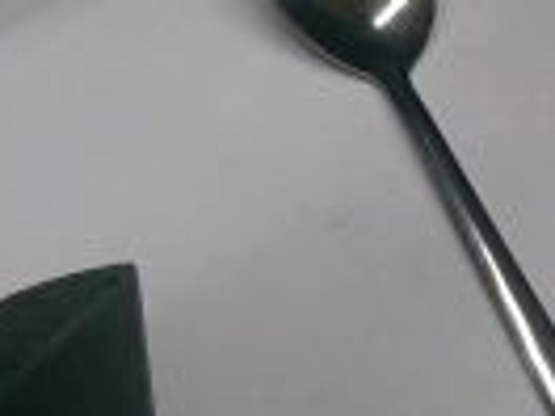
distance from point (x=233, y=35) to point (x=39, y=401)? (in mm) It's about 130 millimetres.
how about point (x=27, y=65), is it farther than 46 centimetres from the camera nope
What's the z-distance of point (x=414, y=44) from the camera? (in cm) It's 18.6 centimetres away.
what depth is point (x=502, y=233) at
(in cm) Approximately 15.8 centimetres.
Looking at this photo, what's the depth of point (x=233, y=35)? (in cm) I'd estimate 19.4 centimetres.
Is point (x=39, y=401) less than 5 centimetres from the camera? nope
